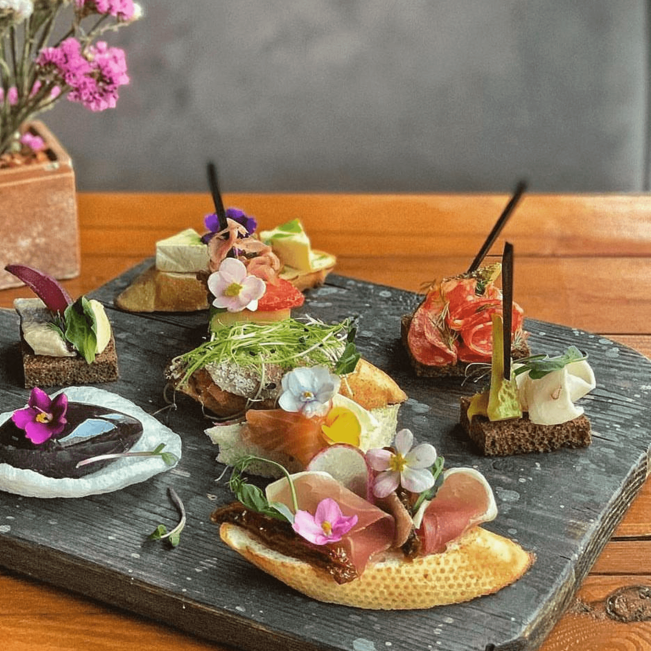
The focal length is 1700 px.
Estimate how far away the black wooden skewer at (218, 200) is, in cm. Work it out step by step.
Opposite edges: (209, 160), (223, 230)
True span ≈ 3.1 cm
Span in pixels = √((223 - 209)² + (230 - 160)²) = 71 px
Distance = focal length × true span / span in pixels = 1700 × 3.1 / 71 = 74.2 cm
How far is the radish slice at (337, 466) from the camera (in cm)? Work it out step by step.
Opposite edges: (308, 464), (371, 495)
True span ≈ 2.6 cm
Span in pixels = √((371 - 308)² + (495 - 464)²) = 70 px
Distance = focal length × true span / span in pixels = 1700 × 2.6 / 70 = 63.1 cm
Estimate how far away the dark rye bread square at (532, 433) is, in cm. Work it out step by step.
Opposite edges: (460, 422), (590, 443)
True span ≈ 5.3 cm
Span in pixels = √((590 - 460)² + (443 - 422)²) = 132 px
Distance = focal length × true span / span in pixels = 1700 × 5.3 / 132 = 68.3 cm
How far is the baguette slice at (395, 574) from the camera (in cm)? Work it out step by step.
Opposite edges: (237, 552), (534, 558)
True span ≈ 10.5 cm
Span in pixels = √((534 - 237)² + (558 - 552)²) = 297 px
Distance = focal length × true span / span in pixels = 1700 × 10.5 / 297 = 60.1 cm
